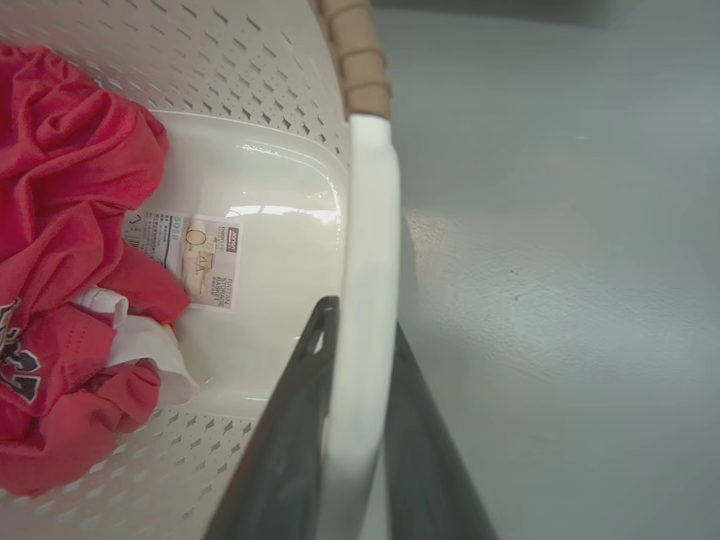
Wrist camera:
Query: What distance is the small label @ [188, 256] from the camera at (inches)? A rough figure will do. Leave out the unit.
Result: 9
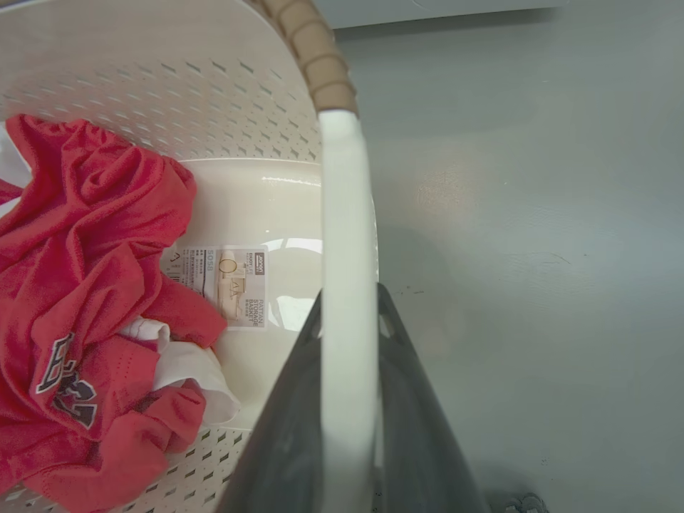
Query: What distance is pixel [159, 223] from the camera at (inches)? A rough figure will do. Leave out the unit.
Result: 9
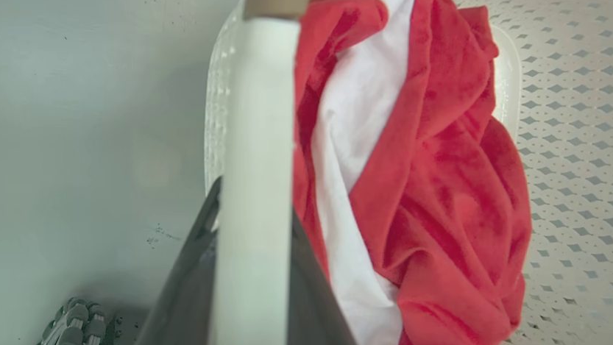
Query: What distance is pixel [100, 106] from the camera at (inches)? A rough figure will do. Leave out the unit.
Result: 13
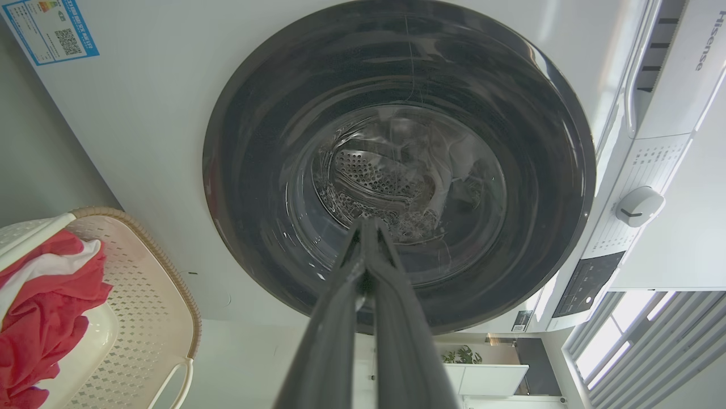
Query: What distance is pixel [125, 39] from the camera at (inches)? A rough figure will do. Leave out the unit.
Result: 12
